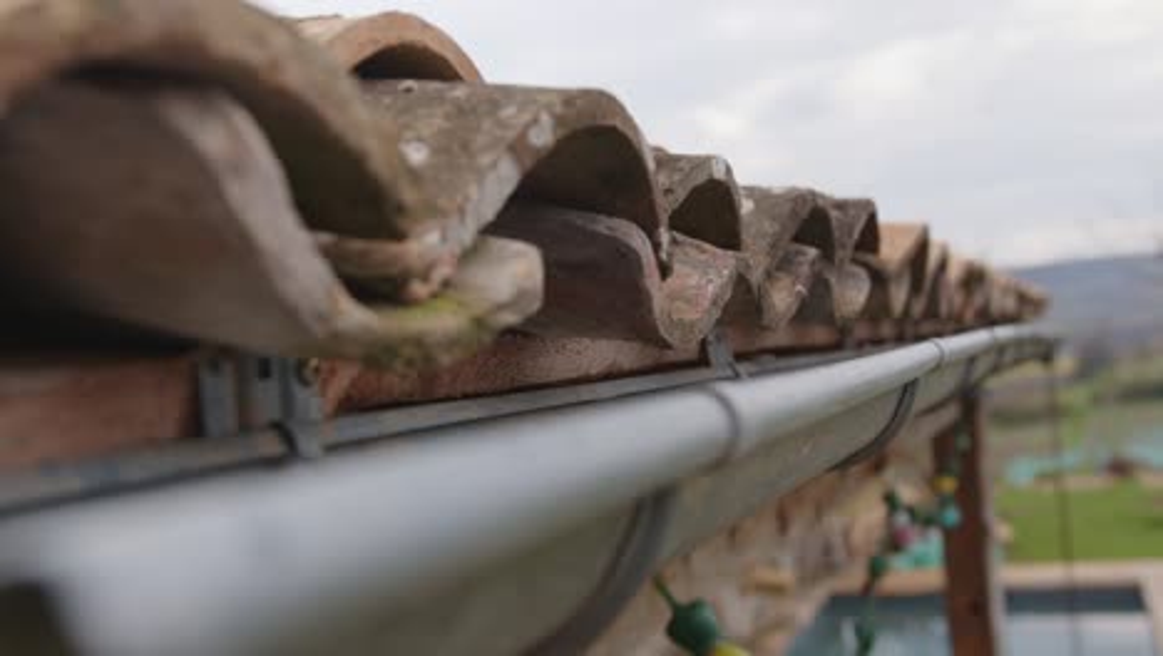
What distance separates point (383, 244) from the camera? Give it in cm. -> 101.2
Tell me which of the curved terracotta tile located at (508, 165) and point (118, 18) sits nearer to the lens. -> point (118, 18)
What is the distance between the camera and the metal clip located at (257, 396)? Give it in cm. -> 105.9
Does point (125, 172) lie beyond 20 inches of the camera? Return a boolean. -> true
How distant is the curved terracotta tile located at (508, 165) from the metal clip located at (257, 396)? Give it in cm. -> 19.3
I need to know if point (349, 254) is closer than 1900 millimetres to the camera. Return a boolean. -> true
